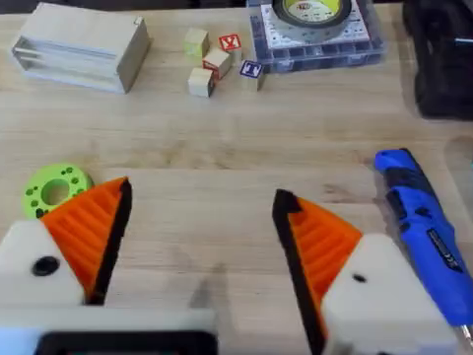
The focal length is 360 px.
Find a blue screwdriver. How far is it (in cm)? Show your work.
Pixel: (426, 232)
Opposite edges: (390, 150), (471, 332)
Apparent size = √((471 - 390)² + (332 - 150)²) = 199 px
Actual size ≈ 21.3 cm
Depth = focal length × actual size / apparent size = 360 × 21.3 / 199 = 38.5 cm
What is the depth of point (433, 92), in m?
0.459
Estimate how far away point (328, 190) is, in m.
0.460
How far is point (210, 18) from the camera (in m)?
0.617
